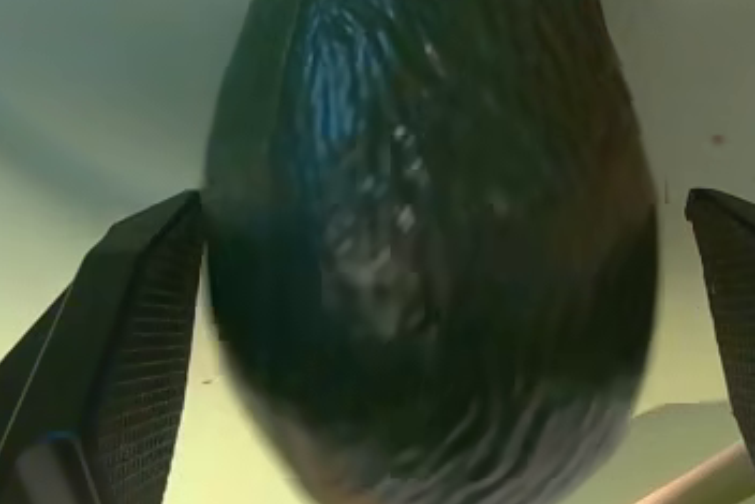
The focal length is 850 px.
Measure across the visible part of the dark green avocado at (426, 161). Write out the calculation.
Real span ≈ 5.7 cm
Opposite edges: (207, 224), (630, 103)
Apparent span = √((630 - 207)² + (224 - 103)²) = 440 px
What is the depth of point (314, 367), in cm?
10.1
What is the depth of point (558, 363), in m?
0.098
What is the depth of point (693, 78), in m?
0.145
